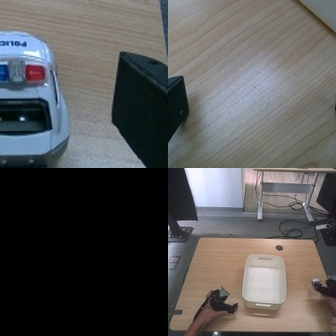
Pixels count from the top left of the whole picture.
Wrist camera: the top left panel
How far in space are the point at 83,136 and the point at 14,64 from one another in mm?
52

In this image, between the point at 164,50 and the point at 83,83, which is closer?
the point at 83,83

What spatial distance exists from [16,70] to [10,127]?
20 mm

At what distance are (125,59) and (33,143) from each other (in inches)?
1.63

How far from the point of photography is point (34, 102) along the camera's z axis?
4.46 inches

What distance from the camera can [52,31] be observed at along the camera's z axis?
0.17 meters

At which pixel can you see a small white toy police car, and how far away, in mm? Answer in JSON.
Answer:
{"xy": [15, 103], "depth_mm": 112}

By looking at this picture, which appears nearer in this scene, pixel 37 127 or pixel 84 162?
pixel 37 127

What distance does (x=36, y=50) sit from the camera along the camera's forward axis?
0.14 metres

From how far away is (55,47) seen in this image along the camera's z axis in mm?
167

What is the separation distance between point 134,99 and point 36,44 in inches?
2.33

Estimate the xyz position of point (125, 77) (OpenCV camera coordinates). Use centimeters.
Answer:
(1.1, -0.2, 10.1)

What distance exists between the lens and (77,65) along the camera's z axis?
0.541 feet

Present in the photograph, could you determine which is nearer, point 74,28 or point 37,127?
point 37,127

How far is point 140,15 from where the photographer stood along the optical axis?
191 mm

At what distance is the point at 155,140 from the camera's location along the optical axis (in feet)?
0.29

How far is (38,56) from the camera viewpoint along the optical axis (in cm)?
13.5

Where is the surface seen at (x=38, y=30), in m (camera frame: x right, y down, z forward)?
(-0.024, -0.028, 0.170)
